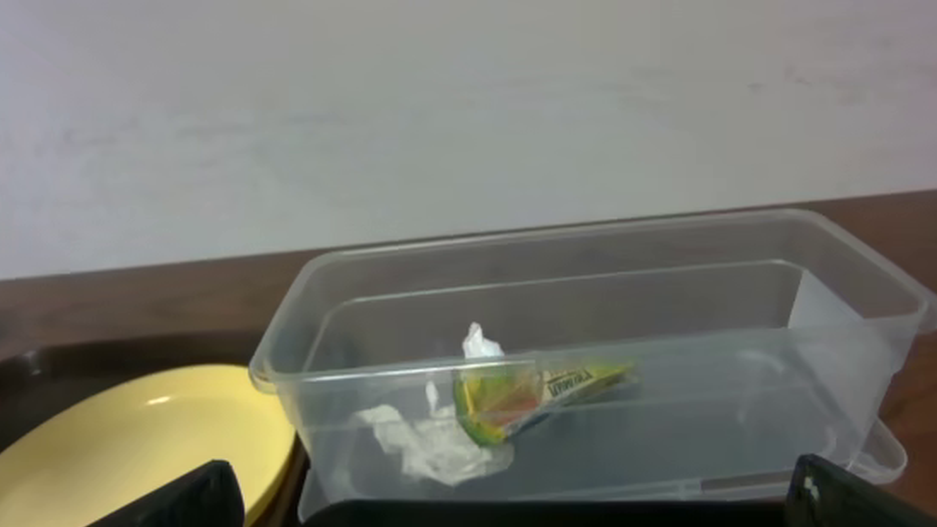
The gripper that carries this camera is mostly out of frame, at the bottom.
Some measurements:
Is the yellow plate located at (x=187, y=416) positioned to the left or right of the gripper in this frame?
(A) left
(B) right
A
By how much should the gripper move forward to bring its tips level with the yellow plate?
(A) 37.9 centimetres
(B) 9.9 centimetres
(C) 24.2 centimetres
(D) 15.5 centimetres
C
